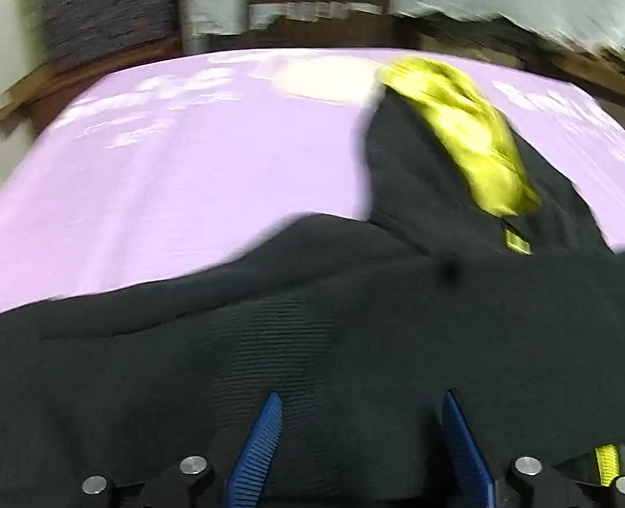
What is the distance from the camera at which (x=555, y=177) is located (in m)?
0.224

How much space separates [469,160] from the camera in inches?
8.62

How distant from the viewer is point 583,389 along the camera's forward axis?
11.7 centimetres

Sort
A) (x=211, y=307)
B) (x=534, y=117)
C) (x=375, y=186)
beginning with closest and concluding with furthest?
(x=211, y=307) < (x=375, y=186) < (x=534, y=117)

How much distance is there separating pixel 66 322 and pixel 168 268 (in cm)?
6.6

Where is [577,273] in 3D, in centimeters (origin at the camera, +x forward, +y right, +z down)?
(16.4, 15.1, 0.6)

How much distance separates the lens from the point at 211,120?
316 mm

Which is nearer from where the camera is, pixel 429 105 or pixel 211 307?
pixel 211 307

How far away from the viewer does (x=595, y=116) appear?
0.420 metres

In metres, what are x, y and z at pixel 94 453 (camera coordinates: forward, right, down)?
(0.109, -0.093, 0.075)

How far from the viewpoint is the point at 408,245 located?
0.594 feet

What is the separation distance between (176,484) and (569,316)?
0.601ft

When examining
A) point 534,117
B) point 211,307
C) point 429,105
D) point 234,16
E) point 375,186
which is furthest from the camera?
point 234,16

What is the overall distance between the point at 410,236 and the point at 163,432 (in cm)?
15.0

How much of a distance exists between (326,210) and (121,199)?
15.4 cm

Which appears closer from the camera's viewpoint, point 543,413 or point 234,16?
point 543,413

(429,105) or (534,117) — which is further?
(534,117)

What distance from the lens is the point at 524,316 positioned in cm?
14.5

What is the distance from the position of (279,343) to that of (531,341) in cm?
11.3

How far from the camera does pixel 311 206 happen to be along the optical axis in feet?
0.741

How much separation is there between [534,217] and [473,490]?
182mm

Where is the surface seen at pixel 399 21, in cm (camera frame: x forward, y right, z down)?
(92.5, 23.6, -74.5)

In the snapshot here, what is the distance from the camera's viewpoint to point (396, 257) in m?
0.174
